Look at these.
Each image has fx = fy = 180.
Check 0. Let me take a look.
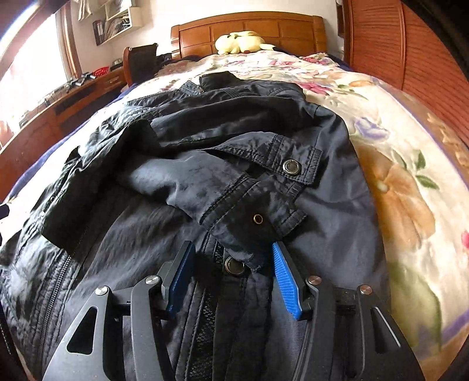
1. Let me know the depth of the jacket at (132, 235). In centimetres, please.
About 12.5 cm.
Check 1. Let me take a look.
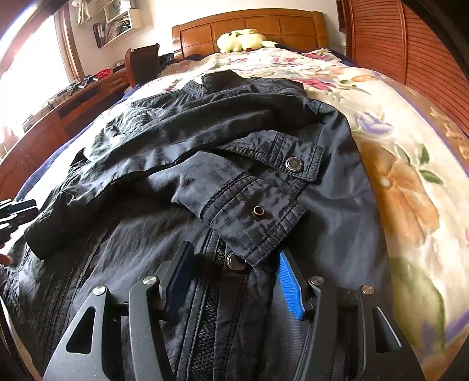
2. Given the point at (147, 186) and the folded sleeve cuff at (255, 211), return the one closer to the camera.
The folded sleeve cuff at (255, 211).
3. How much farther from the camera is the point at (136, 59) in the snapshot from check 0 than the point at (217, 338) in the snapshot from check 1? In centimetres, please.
80.9 cm.
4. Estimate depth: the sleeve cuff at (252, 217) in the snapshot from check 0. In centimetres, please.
About 11.4 cm.
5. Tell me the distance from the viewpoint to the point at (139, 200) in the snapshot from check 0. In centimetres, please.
About 15.0 cm.
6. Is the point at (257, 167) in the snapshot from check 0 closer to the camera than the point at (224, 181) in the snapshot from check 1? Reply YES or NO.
NO.
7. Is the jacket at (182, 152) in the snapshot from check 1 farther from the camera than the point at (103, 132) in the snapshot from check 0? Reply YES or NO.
NO.
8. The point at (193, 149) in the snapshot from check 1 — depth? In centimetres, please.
About 16.6 cm.
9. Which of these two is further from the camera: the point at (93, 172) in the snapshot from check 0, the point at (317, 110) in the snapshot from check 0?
The point at (317, 110) in the snapshot from check 0.
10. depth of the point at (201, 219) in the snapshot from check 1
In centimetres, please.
About 12.4 cm.
